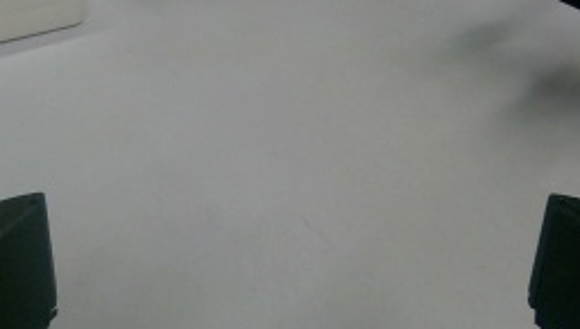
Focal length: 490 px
* **distance camera to pixel x=257, y=302:** 17.7 cm
* **nearest to cam (pixel x=159, y=32|pixel x=175, y=123):** pixel x=175, y=123
* **pixel x=157, y=100 distance from lens:** 24.4 cm
* **distance from camera to pixel x=139, y=66:** 26.1 cm
* **pixel x=218, y=198 depth value:** 20.8 cm
